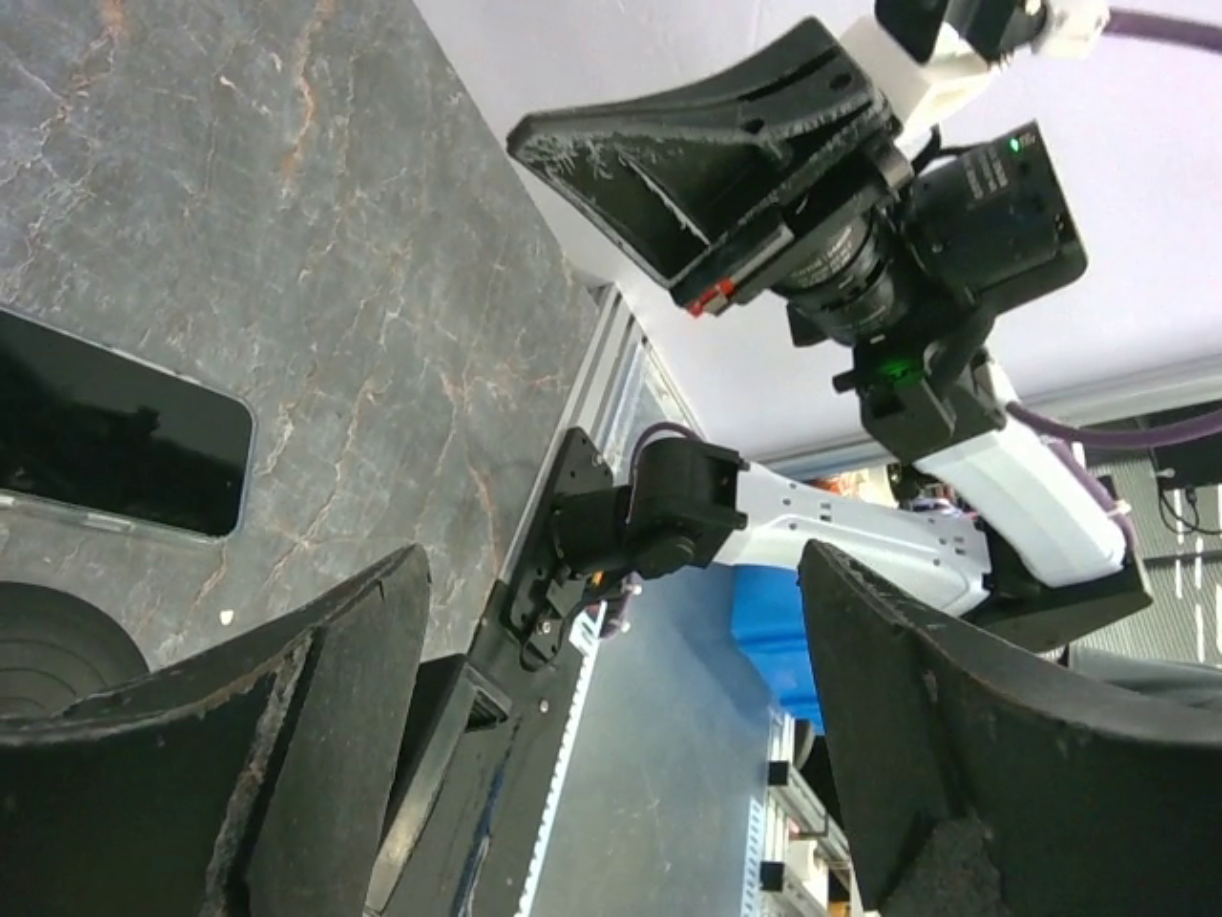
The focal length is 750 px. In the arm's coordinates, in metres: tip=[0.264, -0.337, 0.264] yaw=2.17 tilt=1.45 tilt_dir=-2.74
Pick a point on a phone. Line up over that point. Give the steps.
Phone: at (117, 444)
Where the gripper would land: (55, 675)
Gap right in the image ≈ -0.001 m
Gap up in the image ≈ 0.095 m
Image right, in the arm's axes = (cos(yaw), sin(yaw)) = (cos(2.17), sin(2.17)) = (-0.564, 0.826)
Image up, in the arm's axes = (-sin(yaw), cos(yaw)) = (-0.826, -0.564)
Move = gap right * image right + gap up * image up = -0.001 * (-0.564, 0.826) + 0.095 * (-0.826, -0.564) = (-0.078, -0.054) m
New position = tip + move = (0.264, -0.337) + (-0.078, -0.054) = (0.186, -0.391) m
Length of the move = sqrt((-0.078)^2 + (-0.054)^2) = 0.095 m
Lined up to begin with (within 0.02 m)? 0.095 >= 0.02, so no
